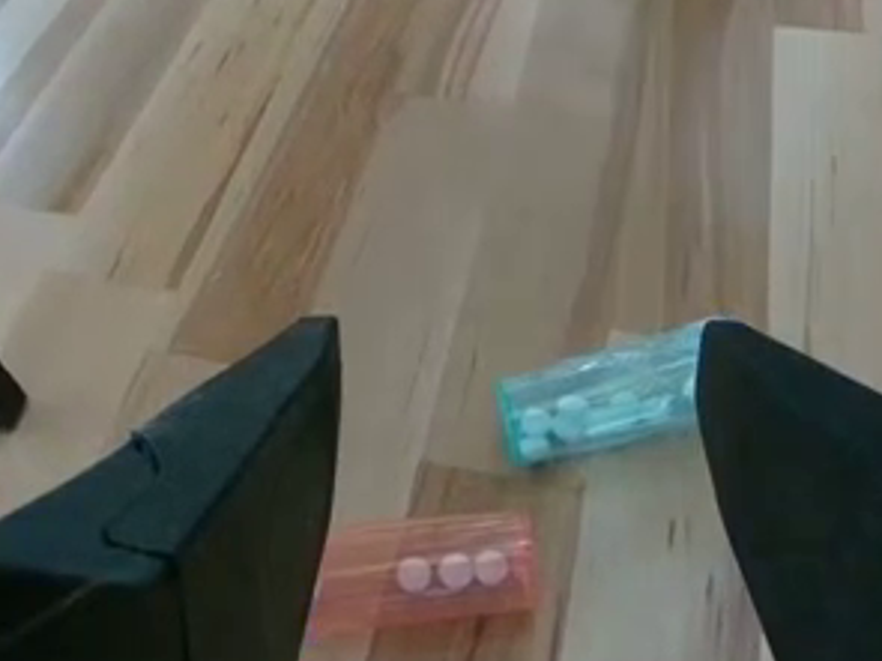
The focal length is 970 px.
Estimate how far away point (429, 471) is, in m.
0.252
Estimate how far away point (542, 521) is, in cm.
24.2
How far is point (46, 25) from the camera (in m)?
0.389
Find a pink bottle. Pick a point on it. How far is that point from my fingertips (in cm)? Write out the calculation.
Where the fingertips would meet: at (538, 369), depth ≈ 11.0 cm
Pink bottle: at (420, 569), depth ≈ 22.6 cm
Ahead = object depth - fingertip depth = 22.6 - 11.0 = 11.6 cm
Right of the fingertips ≈ -1.7 cm
Down from the fingertips ≈ 6.7 cm
Total distance = sqrt(ahead^2 + right^2 + down^2) = sqrt(11.6^2 + (-1.7)^2 + 6.7^2) = 13.5 cm
